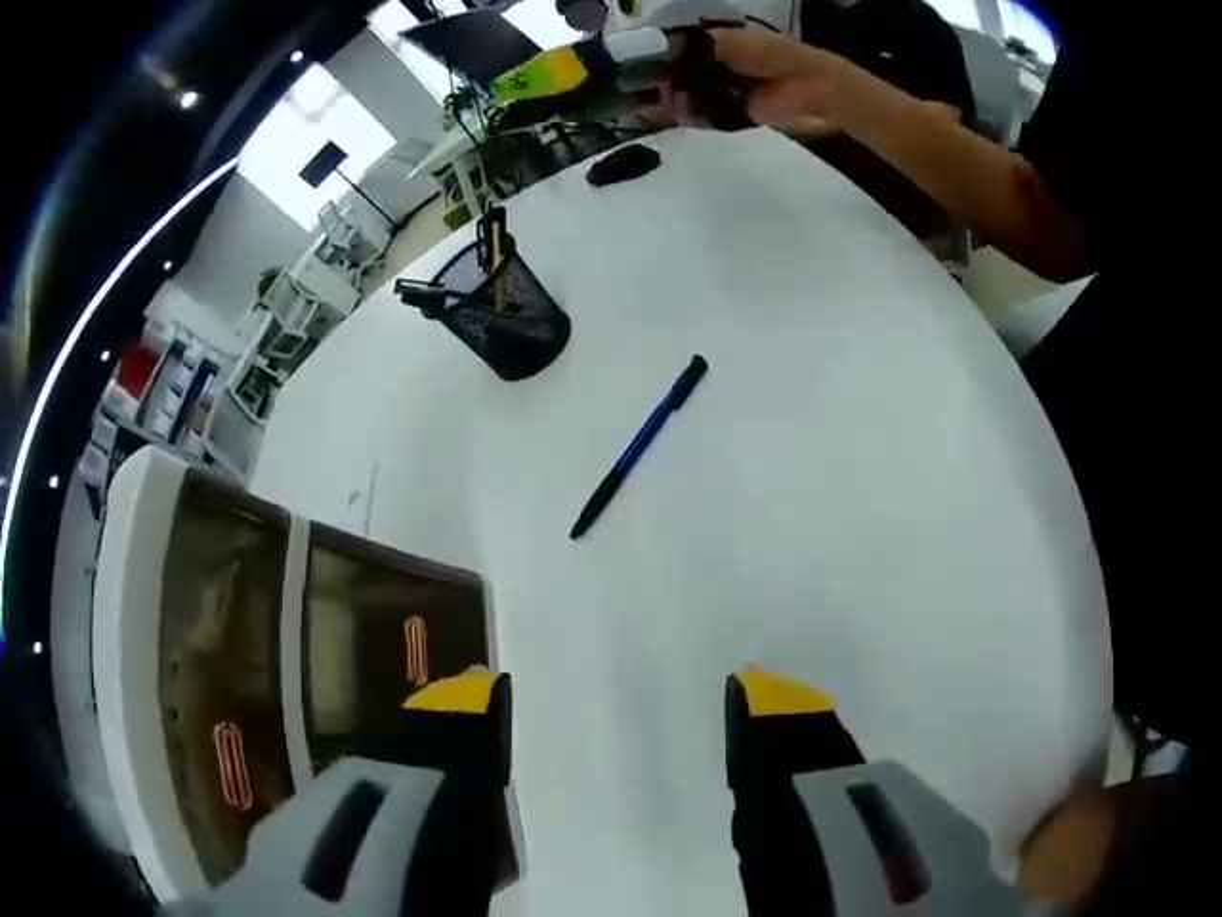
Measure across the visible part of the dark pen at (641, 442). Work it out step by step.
Actual span ≈ 15.0 cm
Edges: (571, 539), (703, 359)
Apparent span = √((703 − 571)² + (539 − 359)²) = 223 px
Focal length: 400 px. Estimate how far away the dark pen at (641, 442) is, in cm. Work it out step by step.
Distance = focal length × actual span ÷ apparent span = 400 × 15.0 ÷ 223 = 26.9 cm
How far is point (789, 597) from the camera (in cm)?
19.5
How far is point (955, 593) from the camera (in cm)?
15.5
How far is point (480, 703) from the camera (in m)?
0.088
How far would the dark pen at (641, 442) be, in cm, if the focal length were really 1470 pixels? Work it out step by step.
Distance = focal length × actual span ÷ apparent span = 1470 × 15.0 ÷ 223 = 98.9 cm
